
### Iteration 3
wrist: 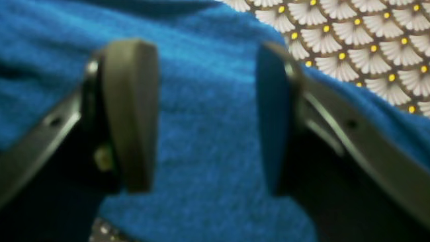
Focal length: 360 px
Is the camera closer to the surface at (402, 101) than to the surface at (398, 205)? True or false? false
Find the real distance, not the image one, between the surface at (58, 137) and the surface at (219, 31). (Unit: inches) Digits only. 8
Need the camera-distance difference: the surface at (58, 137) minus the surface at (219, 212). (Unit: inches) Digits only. -5
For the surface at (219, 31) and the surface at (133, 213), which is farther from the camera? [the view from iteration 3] surface at (219, 31)
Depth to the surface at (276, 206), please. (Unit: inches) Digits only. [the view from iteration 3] 8

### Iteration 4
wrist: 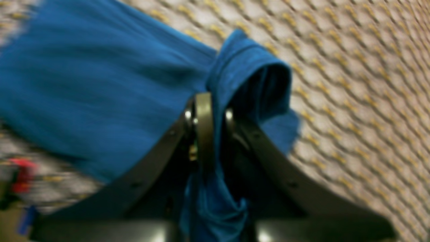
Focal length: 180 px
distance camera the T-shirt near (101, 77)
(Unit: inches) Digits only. 7
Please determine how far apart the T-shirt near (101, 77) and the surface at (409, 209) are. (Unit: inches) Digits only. 16
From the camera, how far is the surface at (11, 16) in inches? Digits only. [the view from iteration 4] 7
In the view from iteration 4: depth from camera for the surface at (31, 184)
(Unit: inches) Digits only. 7
